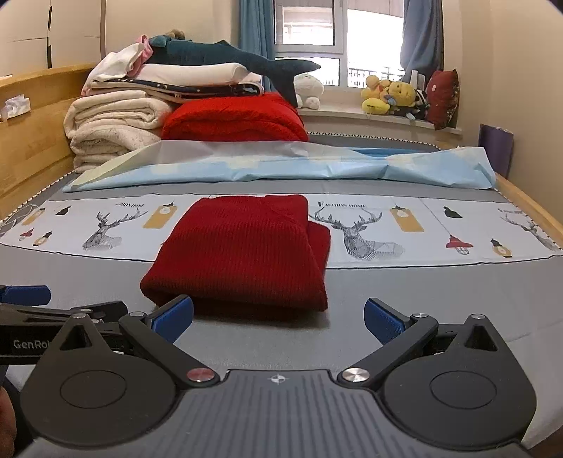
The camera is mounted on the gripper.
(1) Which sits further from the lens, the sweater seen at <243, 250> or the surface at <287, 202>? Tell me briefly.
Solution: The more distant is the surface at <287, 202>.
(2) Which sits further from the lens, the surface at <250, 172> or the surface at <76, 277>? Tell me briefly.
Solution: The more distant is the surface at <250, 172>.
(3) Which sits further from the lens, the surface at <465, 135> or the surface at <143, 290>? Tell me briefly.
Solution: The more distant is the surface at <465, 135>.
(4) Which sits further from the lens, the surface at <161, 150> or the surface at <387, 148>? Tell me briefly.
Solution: The more distant is the surface at <387, 148>.
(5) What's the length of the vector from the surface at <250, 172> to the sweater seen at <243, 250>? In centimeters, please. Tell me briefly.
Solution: 55 cm or so.
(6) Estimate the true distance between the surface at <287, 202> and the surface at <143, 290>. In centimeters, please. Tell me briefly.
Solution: Somewhere around 31 cm.
